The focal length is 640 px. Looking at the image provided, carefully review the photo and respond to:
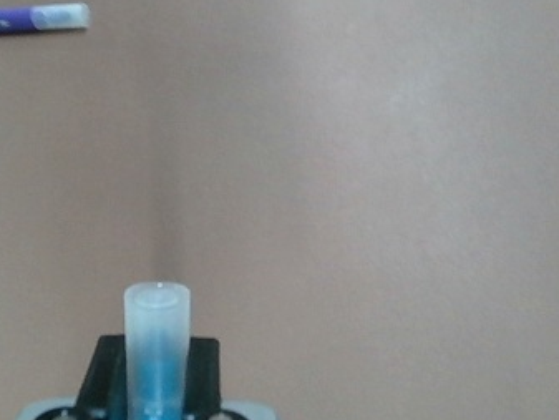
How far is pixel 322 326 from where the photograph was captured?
336 mm

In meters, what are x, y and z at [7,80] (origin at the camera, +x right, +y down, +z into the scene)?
(-0.179, -0.085, 0.400)

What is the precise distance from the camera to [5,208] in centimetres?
37.7

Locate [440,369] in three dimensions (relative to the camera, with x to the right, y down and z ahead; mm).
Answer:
(75, 75, 324)

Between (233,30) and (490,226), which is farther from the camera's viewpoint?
(233,30)

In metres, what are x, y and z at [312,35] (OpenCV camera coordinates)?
(0.019, -0.104, 0.379)

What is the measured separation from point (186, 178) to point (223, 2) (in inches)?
4.61

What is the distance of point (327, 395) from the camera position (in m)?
0.33

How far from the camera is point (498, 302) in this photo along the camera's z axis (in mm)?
328

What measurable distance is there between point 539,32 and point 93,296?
28.6 cm

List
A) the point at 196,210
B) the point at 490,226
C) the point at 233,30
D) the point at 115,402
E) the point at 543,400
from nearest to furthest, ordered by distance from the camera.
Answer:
the point at 115,402, the point at 543,400, the point at 490,226, the point at 196,210, the point at 233,30

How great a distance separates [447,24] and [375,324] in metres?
0.17

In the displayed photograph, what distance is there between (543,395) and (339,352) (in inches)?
3.64

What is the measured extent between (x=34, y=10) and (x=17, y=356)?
0.22 meters

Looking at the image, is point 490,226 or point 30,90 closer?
point 490,226

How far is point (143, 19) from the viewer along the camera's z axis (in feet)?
1.31

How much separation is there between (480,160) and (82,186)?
0.732ft

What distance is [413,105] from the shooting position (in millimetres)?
360

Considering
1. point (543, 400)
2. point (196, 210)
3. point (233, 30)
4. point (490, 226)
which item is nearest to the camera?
point (543, 400)

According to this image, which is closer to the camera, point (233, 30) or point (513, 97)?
point (513, 97)

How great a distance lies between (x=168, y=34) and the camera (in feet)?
1.29

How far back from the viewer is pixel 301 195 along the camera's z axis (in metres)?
0.35

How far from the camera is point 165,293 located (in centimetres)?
15.1
